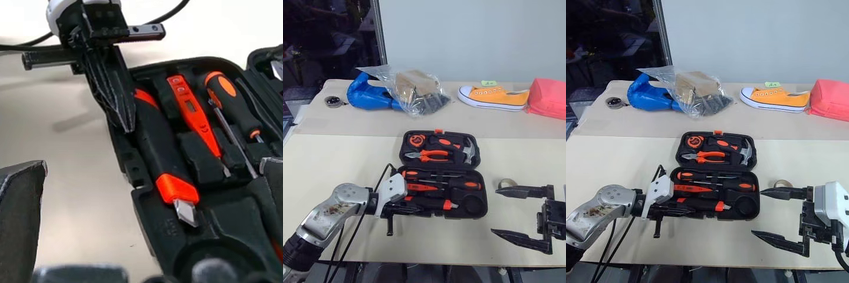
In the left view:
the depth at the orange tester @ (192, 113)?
about 30.6 cm
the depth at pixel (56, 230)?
about 23.9 cm
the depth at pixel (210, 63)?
about 35.0 cm
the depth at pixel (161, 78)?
about 33.5 cm
